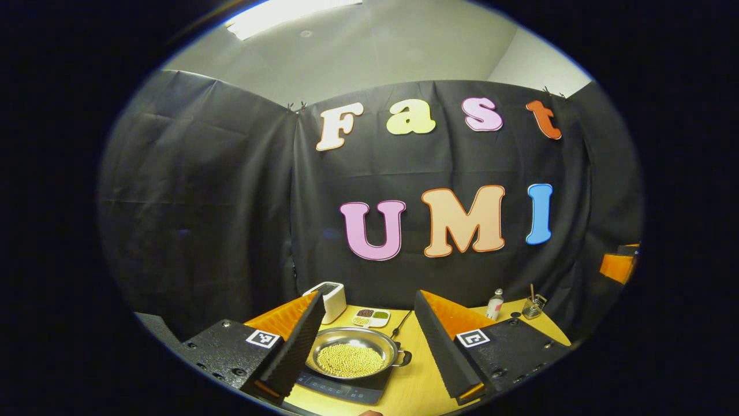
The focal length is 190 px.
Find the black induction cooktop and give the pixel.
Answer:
[341, 386]

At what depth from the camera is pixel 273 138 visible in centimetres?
102.6

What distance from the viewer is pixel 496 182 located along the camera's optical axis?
594 mm

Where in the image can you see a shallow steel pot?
(352,353)

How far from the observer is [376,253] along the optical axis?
803 millimetres

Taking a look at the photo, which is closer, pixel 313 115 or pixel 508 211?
pixel 508 211

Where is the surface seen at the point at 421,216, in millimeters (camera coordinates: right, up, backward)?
(214, -23, -718)

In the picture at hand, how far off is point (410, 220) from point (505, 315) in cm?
73.9

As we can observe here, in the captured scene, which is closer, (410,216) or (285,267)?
(410,216)

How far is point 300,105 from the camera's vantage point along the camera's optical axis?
980 millimetres

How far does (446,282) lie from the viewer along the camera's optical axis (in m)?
0.690

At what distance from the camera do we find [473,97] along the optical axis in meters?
0.580

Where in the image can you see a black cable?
[395, 332]

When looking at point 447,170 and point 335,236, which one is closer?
point 447,170

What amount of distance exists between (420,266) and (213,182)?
113.2cm

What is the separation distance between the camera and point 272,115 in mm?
1008

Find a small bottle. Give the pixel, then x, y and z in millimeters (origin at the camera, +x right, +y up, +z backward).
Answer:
(493, 305), at (536, -453, -556)

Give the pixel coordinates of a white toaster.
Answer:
[331, 297]

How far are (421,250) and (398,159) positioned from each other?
1.450 ft

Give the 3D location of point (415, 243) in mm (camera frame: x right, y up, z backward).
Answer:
(196, -148, -734)

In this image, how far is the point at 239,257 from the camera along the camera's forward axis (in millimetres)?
839

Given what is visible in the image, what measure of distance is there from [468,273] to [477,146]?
0.591 meters
